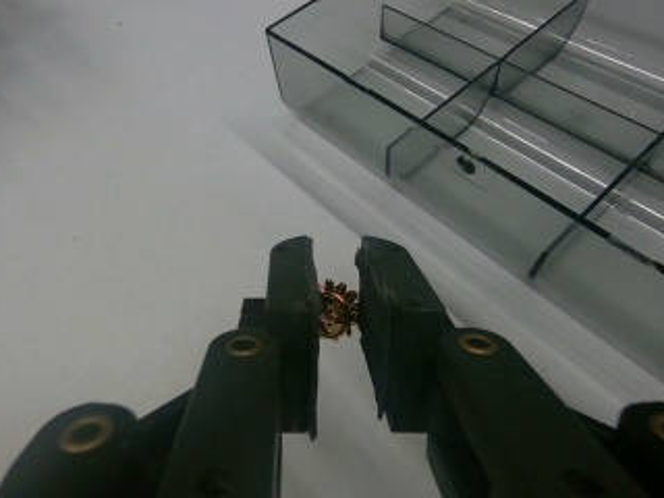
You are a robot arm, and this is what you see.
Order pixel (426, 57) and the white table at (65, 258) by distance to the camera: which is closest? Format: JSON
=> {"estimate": "white table at (65, 258)"}
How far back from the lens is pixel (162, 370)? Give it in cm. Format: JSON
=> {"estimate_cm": 14.4}
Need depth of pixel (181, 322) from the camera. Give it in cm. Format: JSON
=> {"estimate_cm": 15.3}
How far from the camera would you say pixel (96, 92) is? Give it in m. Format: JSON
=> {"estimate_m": 0.224}
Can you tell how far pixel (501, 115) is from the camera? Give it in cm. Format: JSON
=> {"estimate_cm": 18.6}
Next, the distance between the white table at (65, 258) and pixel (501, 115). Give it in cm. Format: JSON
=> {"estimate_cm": 18.3}
